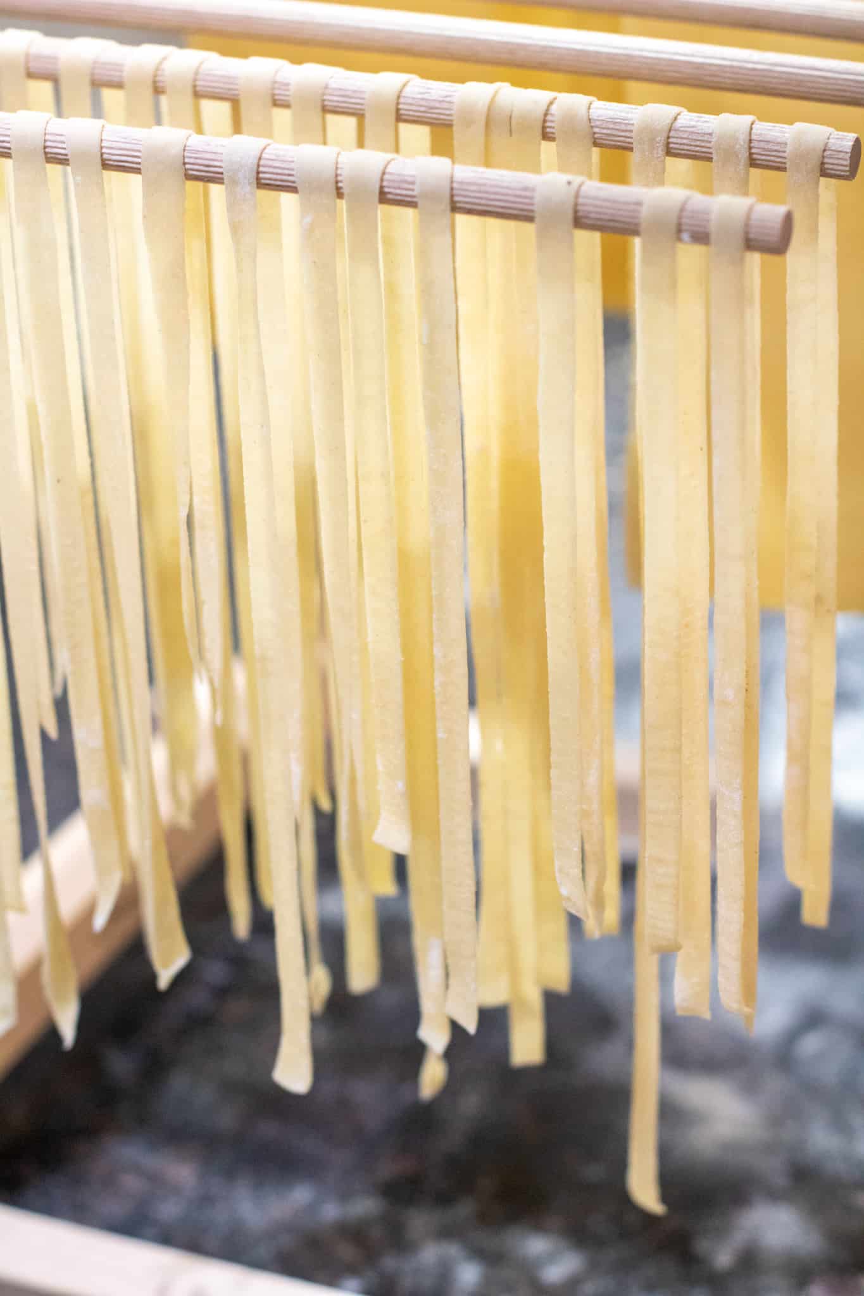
Question: Check whether the distance from the camera to the fresh fettuccine noodle seen at <666, 602> is below 10 in. True or false?
Answer: False

Question: Check whether the distance from the camera to the flat ribbon pasta seen at <412, 603> is below 30 in. True or false?
Answer: True

Question: Check whether the distance from the camera to the point at <513, 435> is below 48 in. True or false?
Answer: True

Question: Check whether the distance from the camera to the point at <718, 945> is below 10 in. True or false?
Answer: False

Question: Check whether the distance from the camera to the point at <88, 55> is below 10 in. True or false?
Answer: False

